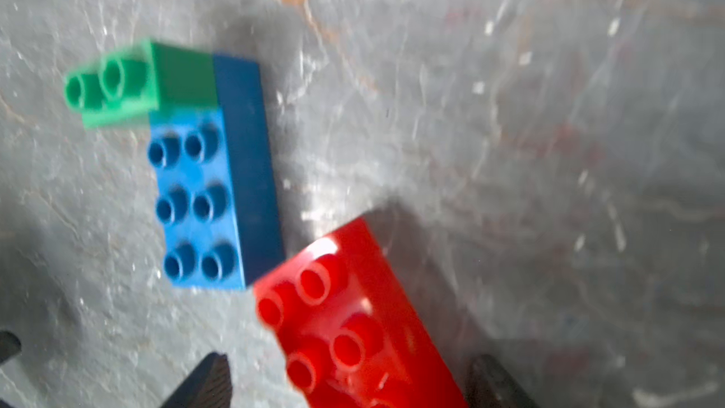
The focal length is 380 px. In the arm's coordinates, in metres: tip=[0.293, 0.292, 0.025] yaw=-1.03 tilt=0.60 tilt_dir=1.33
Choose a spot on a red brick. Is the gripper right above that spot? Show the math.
Red brick: at (361, 355)
Going straight down, the gripper lands at: (357, 370)
Gap right in the image ≈ 0.005 m
Gap up in the image ≈ 0.008 m
Image right, in the arm's axes = (cos(yaw), sin(yaw)) = (cos(-1.03), sin(-1.03)) = (0.515, -0.857)
Image up, in the arm's axes = (-sin(yaw), cos(yaw)) = (0.857, 0.515)
Move = gap right × image right + gap up × image up = 0.005 × (0.515, -0.857) + 0.008 × (0.857, 0.515) = (0.009, 0.000) m
Goal = tip + move = (0.293, 0.292) + (0.009, 0.000) = (0.302, 0.292) m
Length of the move = √(0.009² + 0.000²) = 0.009 m
Lined up (within 0.02 m)? 0.009 < 0.02, so yes
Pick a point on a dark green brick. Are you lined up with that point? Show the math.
Dark green brick: at (132, 84)
Going straight down, the gripper lands at: (357, 370)
Gap right in the image ≈ -0.047 m
Gap up in the image ≈ 0.066 m
Image right, in the arm's axes = (cos(yaw), sin(yaw)) = (cos(-1.03), sin(-1.03)) = (0.515, -0.857)
Image up, in the arm's axes = (-sin(yaw), cos(yaw)) = (0.857, 0.515)
Move = gap right × image right + gap up × image up = -0.047 × (0.515, -0.857) + 0.066 × (0.857, 0.515) = (0.032, 0.074) m
Goal = tip + move = (0.293, 0.292) + (0.032, 0.074) = (0.325, 0.366) m
Length of the move = √(0.032² + 0.074²) = 0.081 m
Lined up (within 0.02 m)? 0.081 ≥ 0.02, so no
